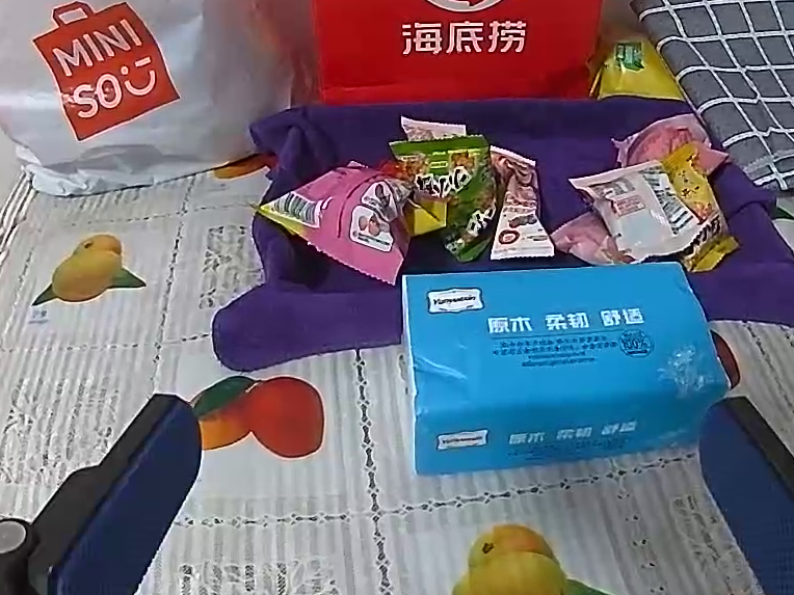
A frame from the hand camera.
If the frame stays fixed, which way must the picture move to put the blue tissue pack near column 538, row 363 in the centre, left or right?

left

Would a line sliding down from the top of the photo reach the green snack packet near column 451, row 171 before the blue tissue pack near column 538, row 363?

yes

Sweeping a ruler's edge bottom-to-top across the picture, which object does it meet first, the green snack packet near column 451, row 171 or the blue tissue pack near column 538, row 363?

the blue tissue pack

